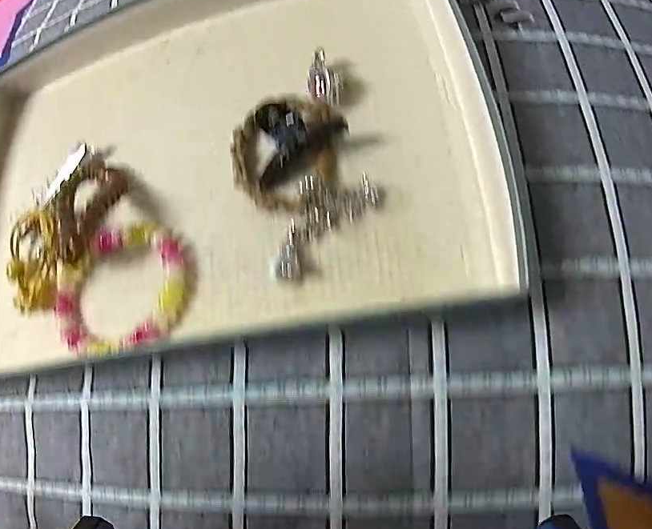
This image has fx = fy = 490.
**Question:** Say the depth of point (497, 425). Roughly is fine.
**Answer:** 16 cm.

**Question:** Say the depth of point (594, 146). Roughly is fine.
**Answer:** 19 cm.

**Question:** Say the depth of point (223, 90). Roughly is fine.
**Answer:** 24 cm.

